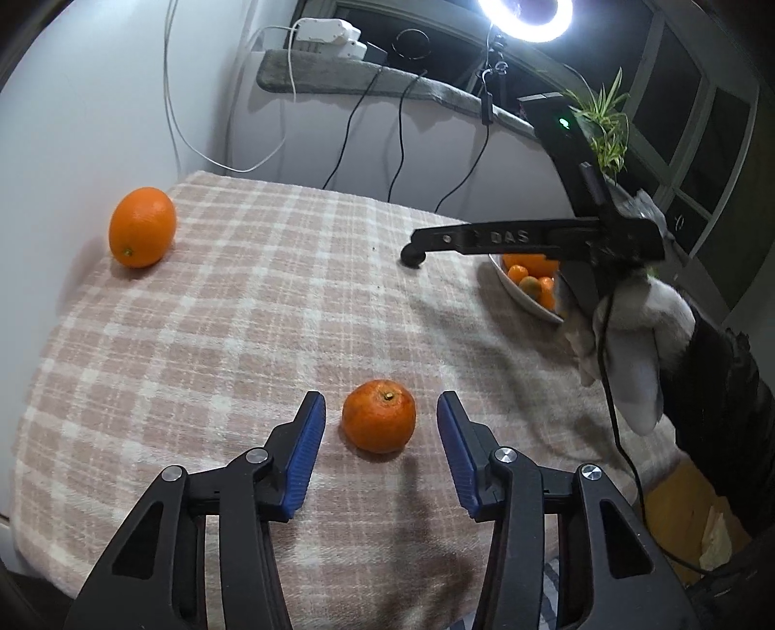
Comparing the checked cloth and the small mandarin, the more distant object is the checked cloth.
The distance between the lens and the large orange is 0.164 meters.
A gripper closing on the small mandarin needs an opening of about 0.037 meters.
